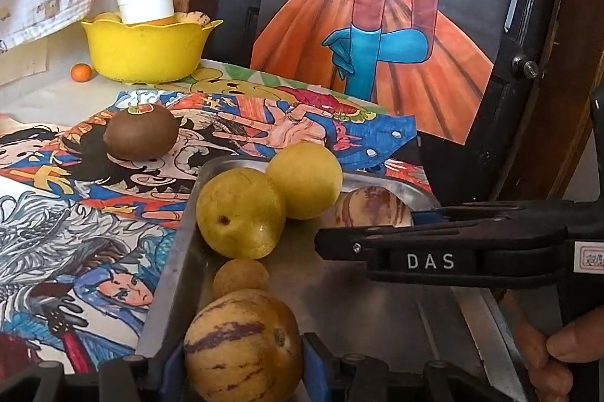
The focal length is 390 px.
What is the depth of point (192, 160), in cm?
34.8
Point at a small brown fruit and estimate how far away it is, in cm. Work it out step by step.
Location: (241, 278)
Edges: (213, 281), (268, 271)
Apparent span = √((268 − 213)² + (281 − 271)²) = 56 px
Real span ≈ 2.9 cm
Depth = focal length × real span ÷ apparent span = 390 × 2.9 ÷ 56 = 20.2 cm
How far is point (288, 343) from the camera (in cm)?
13.3
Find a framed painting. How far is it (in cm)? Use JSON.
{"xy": [381, 7], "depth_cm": 73.0}
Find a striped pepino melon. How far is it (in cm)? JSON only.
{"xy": [243, 352], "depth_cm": 12.5}
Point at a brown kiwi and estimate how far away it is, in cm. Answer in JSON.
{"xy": [140, 132], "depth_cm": 30.2}
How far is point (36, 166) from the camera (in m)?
0.287
